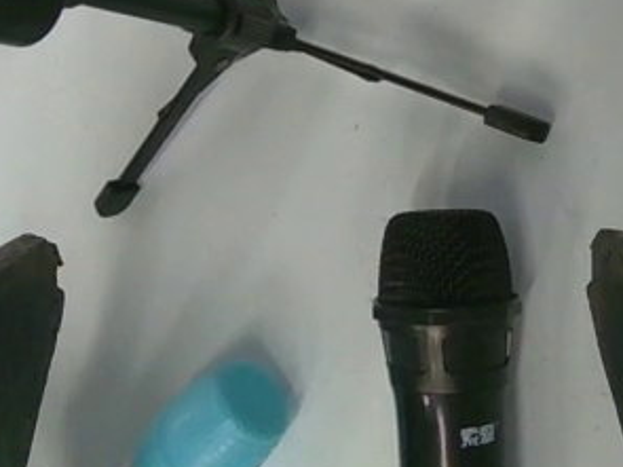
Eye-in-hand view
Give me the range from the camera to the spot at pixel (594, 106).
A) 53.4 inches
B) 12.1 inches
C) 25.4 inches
B
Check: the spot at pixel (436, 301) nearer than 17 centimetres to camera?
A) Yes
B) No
B
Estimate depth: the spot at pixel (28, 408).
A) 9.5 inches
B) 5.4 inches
B
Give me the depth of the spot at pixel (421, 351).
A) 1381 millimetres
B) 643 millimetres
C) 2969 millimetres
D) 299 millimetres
D
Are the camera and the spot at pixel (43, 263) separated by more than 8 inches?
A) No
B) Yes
A
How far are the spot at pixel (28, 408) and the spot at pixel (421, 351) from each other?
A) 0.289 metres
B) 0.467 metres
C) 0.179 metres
C
